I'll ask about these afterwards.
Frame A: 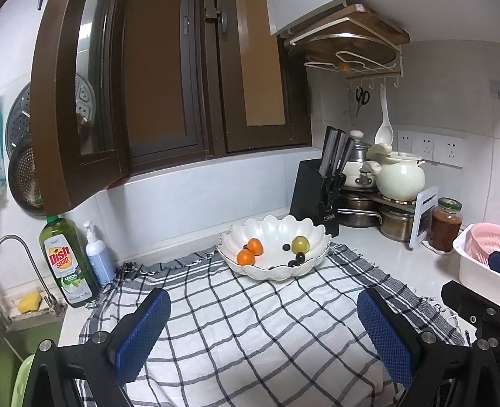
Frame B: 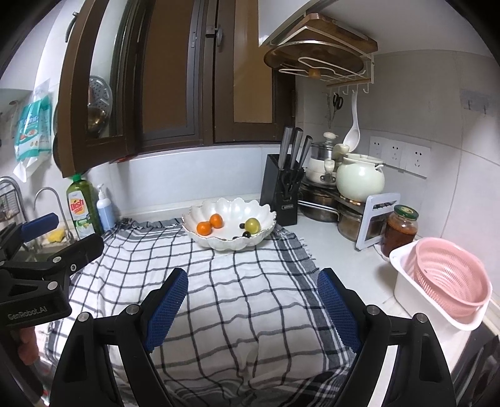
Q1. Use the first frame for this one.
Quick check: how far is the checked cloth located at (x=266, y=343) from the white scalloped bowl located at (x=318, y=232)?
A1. 338 millimeters

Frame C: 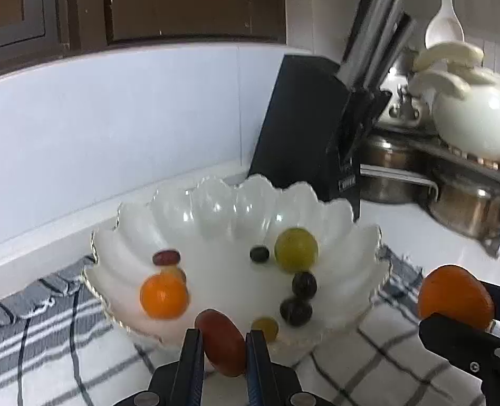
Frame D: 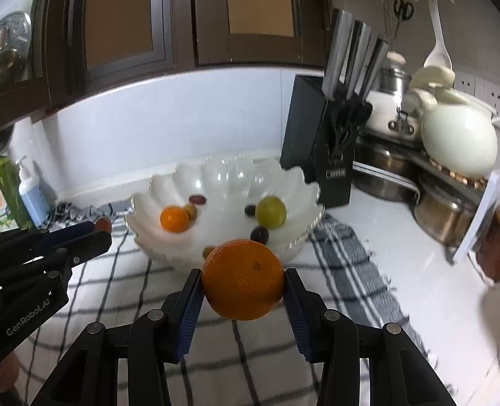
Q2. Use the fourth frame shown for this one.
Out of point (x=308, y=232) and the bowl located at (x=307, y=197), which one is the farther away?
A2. the bowl located at (x=307, y=197)

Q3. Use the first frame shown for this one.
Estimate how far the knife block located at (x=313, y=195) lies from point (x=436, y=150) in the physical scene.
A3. 445 millimeters

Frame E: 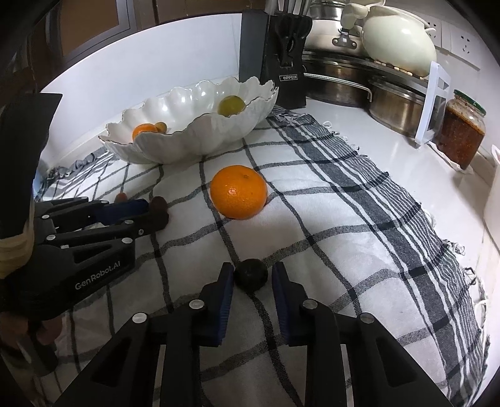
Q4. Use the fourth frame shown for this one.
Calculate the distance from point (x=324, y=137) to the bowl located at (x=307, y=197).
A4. 98 millimeters

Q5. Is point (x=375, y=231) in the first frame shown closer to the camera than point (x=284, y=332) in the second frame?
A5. no

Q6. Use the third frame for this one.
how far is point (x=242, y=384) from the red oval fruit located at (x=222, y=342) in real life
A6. 145 millimeters

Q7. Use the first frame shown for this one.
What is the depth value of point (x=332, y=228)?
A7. 642 millimeters

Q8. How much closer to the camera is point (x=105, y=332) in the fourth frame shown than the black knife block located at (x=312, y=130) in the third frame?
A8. 321 millimeters

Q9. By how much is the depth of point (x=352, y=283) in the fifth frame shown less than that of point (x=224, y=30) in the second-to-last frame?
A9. 262 millimeters

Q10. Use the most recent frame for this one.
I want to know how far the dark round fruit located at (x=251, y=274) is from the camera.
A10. 116 millimeters

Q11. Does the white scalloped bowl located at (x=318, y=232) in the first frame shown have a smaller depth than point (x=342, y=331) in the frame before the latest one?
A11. no

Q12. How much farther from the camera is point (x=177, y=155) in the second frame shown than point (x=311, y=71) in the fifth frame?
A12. 282 millimeters

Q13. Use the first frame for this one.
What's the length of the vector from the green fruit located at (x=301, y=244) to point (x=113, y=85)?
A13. 634 millimeters

